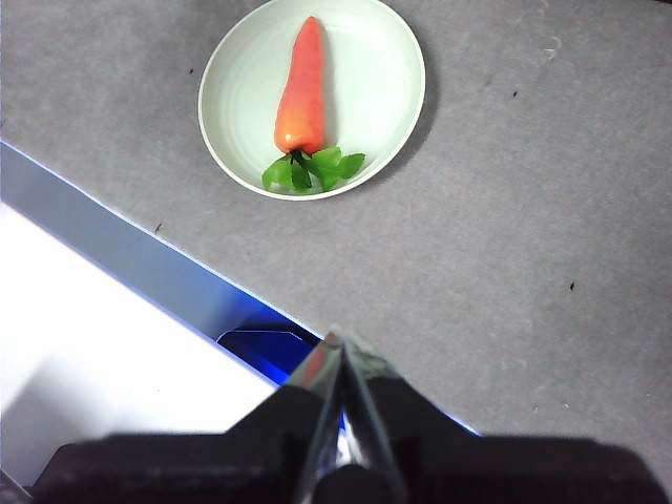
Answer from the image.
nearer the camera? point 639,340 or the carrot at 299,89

The closer one is point 639,340.

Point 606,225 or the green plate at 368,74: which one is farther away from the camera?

My answer is the green plate at 368,74.

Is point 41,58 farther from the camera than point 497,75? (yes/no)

yes

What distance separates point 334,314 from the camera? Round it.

15 inches from the camera.

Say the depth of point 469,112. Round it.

I'd estimate 16 inches.

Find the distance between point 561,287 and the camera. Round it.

It's 14 inches away.

